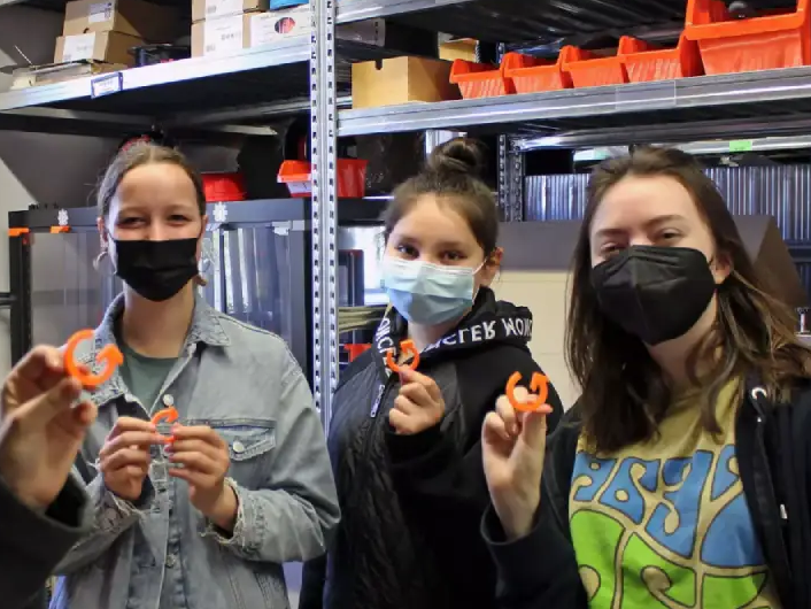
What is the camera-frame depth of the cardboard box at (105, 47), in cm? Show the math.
Edge pixels: (56, 39), (146, 45)
Actual size parallel to the image plane ≈ 28.2 cm
Size in pixels = sqrt((146 - 56)^2 + (45 - 39)^2) = 90 px
Focal length ≈ 990 px
Distance from the camera = focal length * actual size / size in pixels = 990 * 28.2 / 90 = 310.2 cm
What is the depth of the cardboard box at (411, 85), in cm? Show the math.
Edge pixels: (350, 84), (449, 75)
Actual size parallel to the image plane ≈ 22.9 cm
Size in pixels = sqrt((449 - 350)^2 + (84 - 75)^2) = 99 px
Distance from the camera = focal length * actual size / size in pixels = 990 * 22.9 / 99 = 229.0 cm
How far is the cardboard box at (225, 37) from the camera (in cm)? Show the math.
Edge pixels: (190, 40), (250, 31)
Actual size parallel to the image plane ≈ 16.5 cm
Size in pixels = sqrt((250 - 190)^2 + (40 - 31)^2) = 61 px
Distance from the camera = focal length * actual size / size in pixels = 990 * 16.5 / 61 = 267.8 cm
